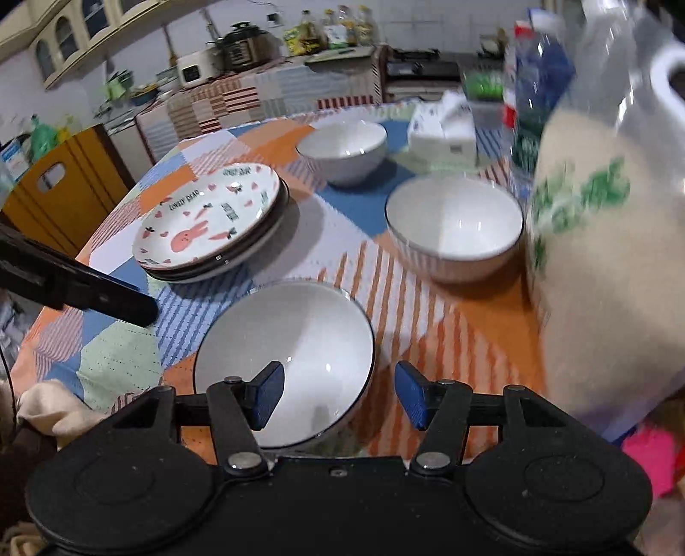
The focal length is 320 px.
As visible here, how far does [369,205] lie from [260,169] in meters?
0.150

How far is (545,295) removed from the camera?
0.170 meters

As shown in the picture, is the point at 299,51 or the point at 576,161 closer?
the point at 576,161

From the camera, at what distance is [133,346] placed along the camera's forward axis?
11.61 inches

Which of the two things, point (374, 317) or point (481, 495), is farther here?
point (374, 317)

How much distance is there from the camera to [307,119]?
0.598 m

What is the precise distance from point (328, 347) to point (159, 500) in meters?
0.192

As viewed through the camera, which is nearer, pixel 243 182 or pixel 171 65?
pixel 243 182

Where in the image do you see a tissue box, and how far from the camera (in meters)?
[443, 132], 0.366 meters

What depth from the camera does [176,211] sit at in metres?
0.391

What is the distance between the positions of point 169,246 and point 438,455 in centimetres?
38.7

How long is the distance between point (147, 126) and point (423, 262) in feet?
6.080

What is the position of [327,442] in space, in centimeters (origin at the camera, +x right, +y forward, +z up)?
(-0.8, 20.4, -9.9)

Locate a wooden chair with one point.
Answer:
(59, 188)

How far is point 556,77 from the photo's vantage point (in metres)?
0.178

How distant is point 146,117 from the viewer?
4.350 feet

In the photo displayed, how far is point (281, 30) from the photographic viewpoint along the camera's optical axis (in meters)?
1.248

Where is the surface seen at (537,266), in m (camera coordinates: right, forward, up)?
(0.126, 0.175, 0.020)

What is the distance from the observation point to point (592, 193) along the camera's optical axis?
130mm
